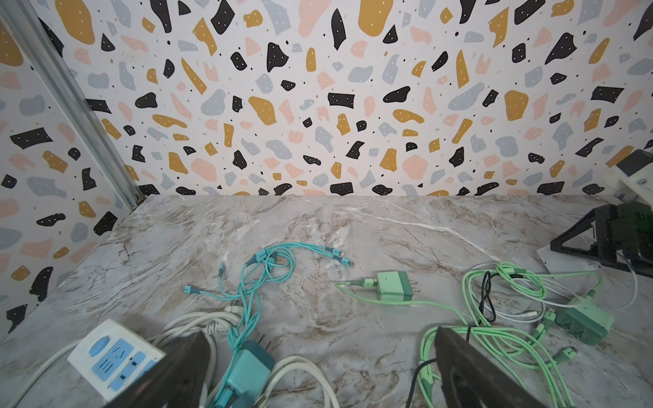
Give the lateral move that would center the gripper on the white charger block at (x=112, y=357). Estimate: 23.5 cm left.
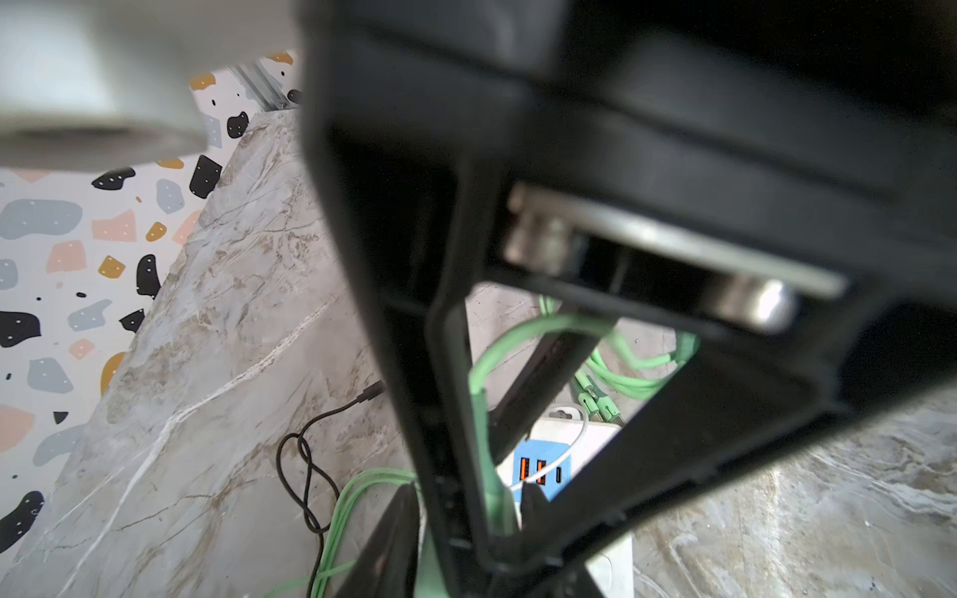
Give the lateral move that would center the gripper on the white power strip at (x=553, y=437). Estimate: 4.9 cm right.
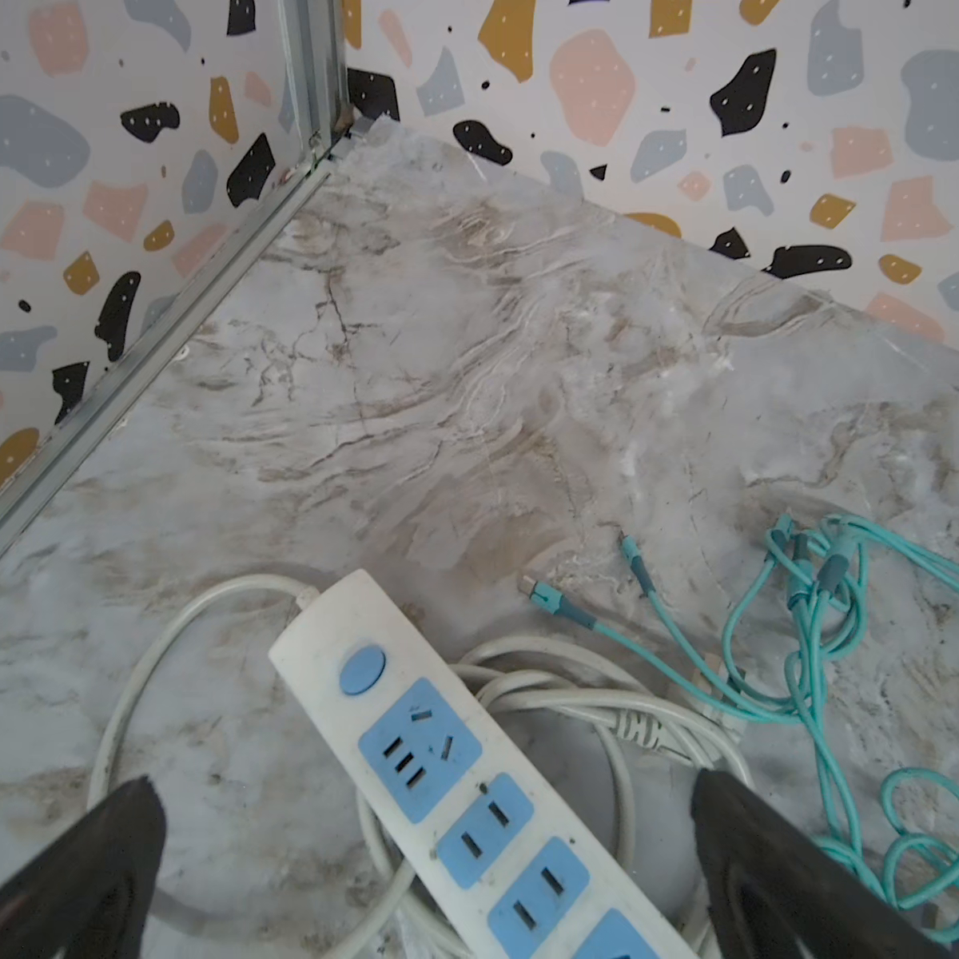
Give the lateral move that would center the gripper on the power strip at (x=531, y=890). Estimate: 3.2 cm right.
